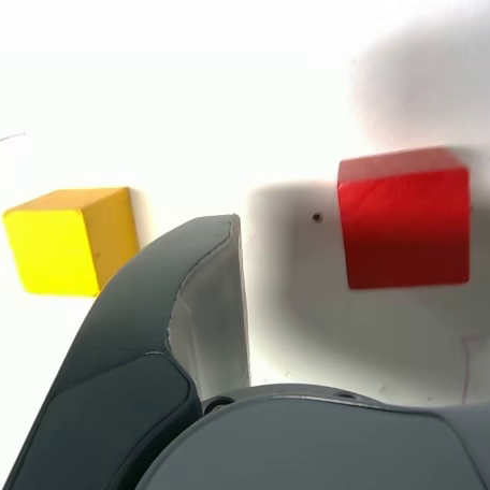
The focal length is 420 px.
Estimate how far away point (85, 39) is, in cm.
18.0
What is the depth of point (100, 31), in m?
0.177
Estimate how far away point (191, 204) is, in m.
0.198
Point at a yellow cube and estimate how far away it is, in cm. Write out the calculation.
Position in the image: (70, 240)
Opposite edges: (12, 254), (136, 233)
Span in the image = sqrt((136 - 12)^2 + (254 - 233)^2) = 126 px
Actual span: about 5.6 cm
Depth = focal length * actual span / span in the image = 420 * 5.6 / 126 = 18.7 cm
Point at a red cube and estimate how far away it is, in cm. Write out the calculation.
Position in the image: (404, 217)
Opposite edges: (341, 222), (470, 214)
Span in the image = sqrt((470 - 341)^2 + (222 - 214)^2) = 129 px
Actual span: about 4.1 cm
Depth = focal length * actual span / span in the image = 420 * 4.1 / 129 = 13.3 cm
